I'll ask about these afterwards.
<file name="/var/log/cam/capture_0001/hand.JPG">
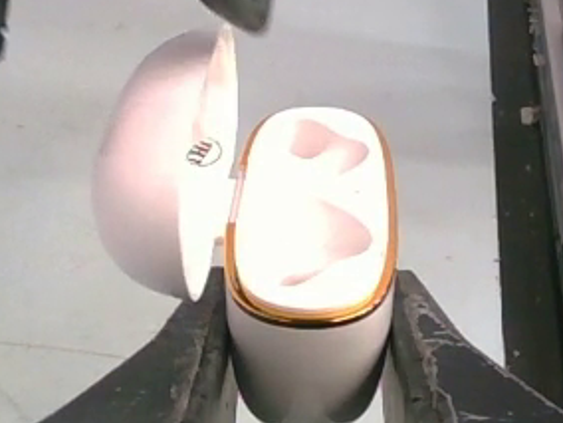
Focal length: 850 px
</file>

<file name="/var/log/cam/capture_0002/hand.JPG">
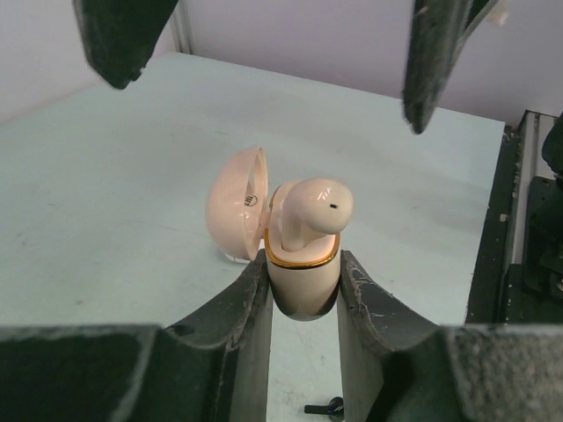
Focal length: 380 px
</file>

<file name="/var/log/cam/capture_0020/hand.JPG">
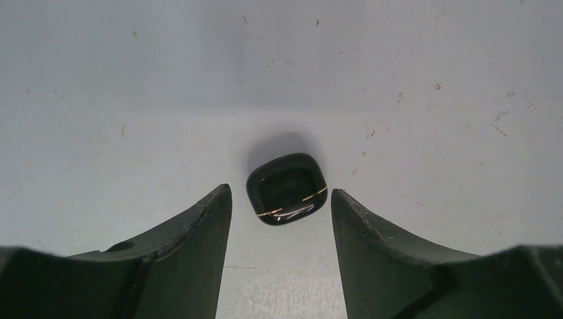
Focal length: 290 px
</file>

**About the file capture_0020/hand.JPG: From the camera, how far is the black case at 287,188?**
About 190 millimeters.

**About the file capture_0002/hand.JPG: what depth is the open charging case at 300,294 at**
About 108 millimeters.

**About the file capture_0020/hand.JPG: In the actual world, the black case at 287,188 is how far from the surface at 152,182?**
About 101 millimeters.

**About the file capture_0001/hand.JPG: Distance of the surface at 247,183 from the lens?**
About 121 millimeters.

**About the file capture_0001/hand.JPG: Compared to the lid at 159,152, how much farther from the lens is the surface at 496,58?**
About 381 millimeters.

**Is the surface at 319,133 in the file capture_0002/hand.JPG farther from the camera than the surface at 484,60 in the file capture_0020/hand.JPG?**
Yes.

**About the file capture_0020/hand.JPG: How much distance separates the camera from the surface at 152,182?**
About 209 millimeters.

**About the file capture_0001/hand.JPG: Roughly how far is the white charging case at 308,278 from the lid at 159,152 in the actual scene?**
About 24 millimeters.

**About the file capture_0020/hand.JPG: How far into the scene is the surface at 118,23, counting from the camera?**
About 191 millimeters.

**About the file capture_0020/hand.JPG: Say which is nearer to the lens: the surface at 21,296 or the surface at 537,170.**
The surface at 21,296.

